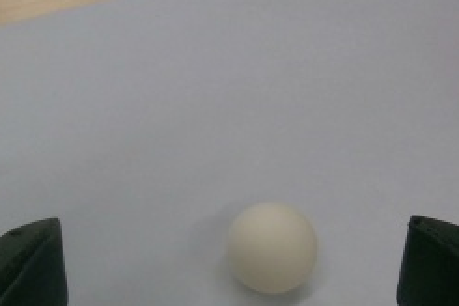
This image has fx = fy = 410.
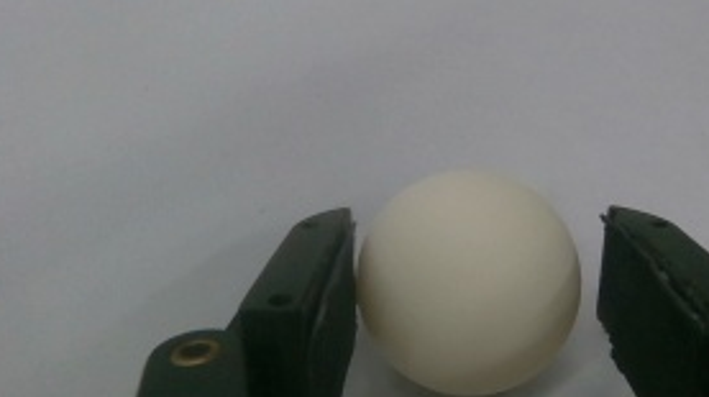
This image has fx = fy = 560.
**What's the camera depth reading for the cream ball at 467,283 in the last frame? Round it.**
Maybe 0.08 m.

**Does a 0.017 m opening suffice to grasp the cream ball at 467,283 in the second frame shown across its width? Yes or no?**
No.

